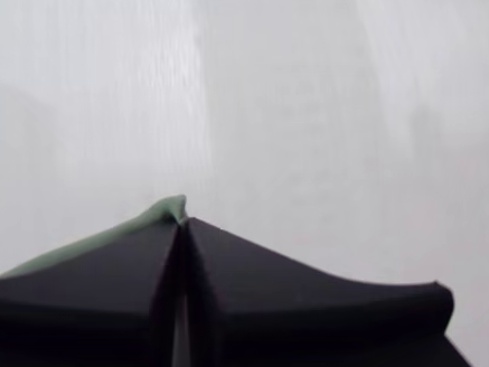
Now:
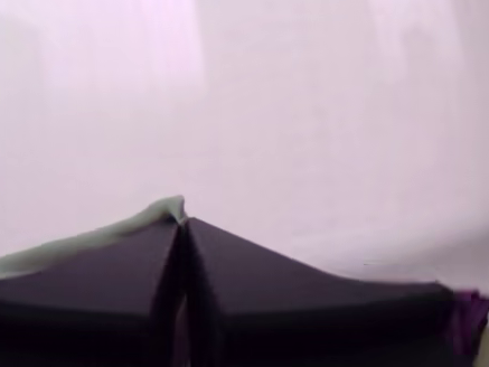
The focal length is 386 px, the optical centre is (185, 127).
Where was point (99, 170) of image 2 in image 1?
hidden
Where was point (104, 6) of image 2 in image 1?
[89, 95]
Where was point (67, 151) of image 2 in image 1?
hidden
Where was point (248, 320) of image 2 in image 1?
on the gripper
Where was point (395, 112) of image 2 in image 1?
out of view
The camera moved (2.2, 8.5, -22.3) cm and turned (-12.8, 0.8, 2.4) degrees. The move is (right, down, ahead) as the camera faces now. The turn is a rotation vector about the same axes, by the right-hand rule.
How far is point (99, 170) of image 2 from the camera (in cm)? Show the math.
In image 1: hidden, so can't triangulate
Estimated depth ~ 65.4 cm
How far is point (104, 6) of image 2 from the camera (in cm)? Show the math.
In image 1: (89, 95)
Lens distortion: too large to triangulate
Estimated depth ~ 62.5 cm
